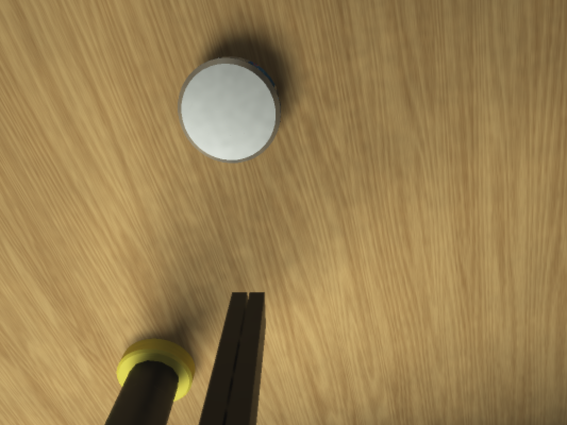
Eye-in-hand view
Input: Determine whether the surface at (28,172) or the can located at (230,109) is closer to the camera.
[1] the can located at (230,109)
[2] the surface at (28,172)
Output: 1
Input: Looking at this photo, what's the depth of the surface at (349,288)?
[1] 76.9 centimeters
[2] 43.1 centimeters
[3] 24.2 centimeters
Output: 2
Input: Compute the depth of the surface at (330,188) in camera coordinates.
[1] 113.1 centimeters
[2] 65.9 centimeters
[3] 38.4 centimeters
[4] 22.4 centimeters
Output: 3
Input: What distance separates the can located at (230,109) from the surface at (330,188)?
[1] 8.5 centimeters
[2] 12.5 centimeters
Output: 2
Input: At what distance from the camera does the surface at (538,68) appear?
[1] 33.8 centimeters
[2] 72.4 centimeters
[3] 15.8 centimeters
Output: 1
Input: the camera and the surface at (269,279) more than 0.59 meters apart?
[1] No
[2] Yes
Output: 1
